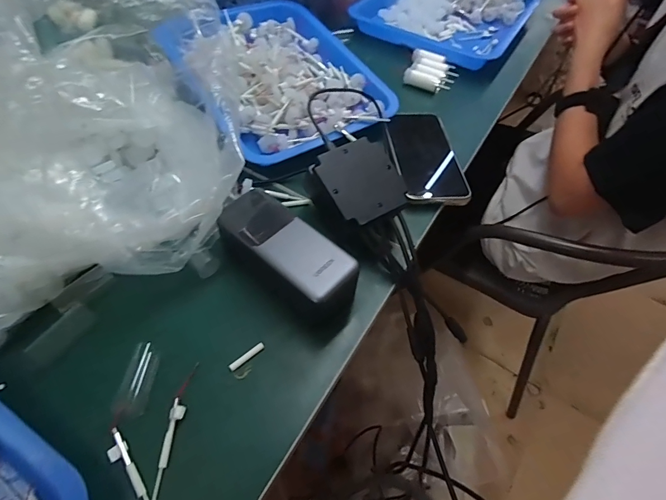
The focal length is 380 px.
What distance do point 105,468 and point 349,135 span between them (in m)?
0.376

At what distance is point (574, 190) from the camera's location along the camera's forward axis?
0.538 meters

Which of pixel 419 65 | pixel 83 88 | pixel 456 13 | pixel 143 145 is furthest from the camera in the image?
pixel 456 13

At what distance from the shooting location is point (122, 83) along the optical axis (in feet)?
1.233

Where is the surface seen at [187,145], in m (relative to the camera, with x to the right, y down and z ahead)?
(-0.165, -0.118, 0.434)

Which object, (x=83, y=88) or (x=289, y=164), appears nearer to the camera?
(x=83, y=88)

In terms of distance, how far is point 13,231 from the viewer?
298 mm

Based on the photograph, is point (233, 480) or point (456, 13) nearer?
point (233, 480)

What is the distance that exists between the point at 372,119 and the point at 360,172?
13.0cm

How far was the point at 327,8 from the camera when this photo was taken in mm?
682

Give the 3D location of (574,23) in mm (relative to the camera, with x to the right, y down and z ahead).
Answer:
(368, -344, 583)

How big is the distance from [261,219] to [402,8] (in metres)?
0.545

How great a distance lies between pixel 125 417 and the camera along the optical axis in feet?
0.914

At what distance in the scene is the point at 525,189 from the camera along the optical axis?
698 mm

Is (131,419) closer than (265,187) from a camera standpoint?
Yes

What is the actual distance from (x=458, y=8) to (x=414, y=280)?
590mm

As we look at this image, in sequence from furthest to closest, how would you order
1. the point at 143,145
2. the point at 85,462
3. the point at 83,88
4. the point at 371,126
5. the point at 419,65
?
the point at 419,65 → the point at 371,126 → the point at 143,145 → the point at 83,88 → the point at 85,462

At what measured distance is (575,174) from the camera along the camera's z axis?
0.535 metres

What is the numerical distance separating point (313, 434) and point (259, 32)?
799 mm

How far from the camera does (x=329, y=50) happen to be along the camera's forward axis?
53.5 centimetres

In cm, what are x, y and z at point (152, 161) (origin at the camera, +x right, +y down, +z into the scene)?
(-20.0, -9.8, 42.4)

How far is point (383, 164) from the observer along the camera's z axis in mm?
368

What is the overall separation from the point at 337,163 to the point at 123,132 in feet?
0.775
